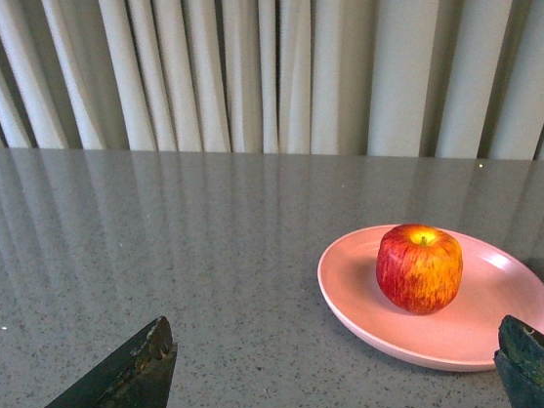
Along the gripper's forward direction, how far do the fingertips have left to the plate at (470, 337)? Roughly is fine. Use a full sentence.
The axial distance from the jaws to the plate at (470, 337) is 15 cm.
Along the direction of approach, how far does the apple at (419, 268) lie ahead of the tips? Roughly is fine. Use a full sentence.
The apple at (419, 268) lies ahead of the gripper tips, along the gripper axis, by 17 cm.
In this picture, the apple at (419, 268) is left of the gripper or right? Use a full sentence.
With the gripper as reference, the apple at (419, 268) sits to the right.
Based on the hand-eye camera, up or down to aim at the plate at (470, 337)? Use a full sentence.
To aim directly at the plate at (470, 337), the end effector must shift, in its own camera frame, down.
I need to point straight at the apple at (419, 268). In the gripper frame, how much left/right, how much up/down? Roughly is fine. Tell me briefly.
It's 9 cm right and 10 cm down.
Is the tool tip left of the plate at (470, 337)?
Yes.
